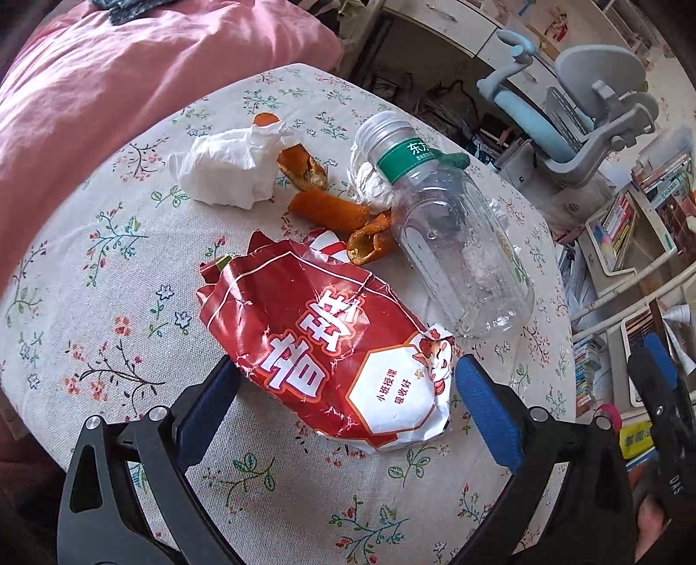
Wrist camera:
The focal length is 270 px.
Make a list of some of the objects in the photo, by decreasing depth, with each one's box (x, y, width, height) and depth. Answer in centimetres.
1. crumpled white tissue: [347, 141, 46, 73]; 17.8 cm
2. orange peel piece: [254, 113, 74, 78]; 17.3 cm
3. orange peel piece: [288, 190, 81, 44]; 16.5 cm
4. orange peel piece: [347, 210, 50, 56]; 15.6 cm
5. clear plastic bottle: [356, 111, 178, 226]; 14.1 cm
6. red snack bag: [198, 233, 255, 218]; 12.1 cm
7. crumpled white tissue: [168, 121, 132, 89]; 12.0 cm

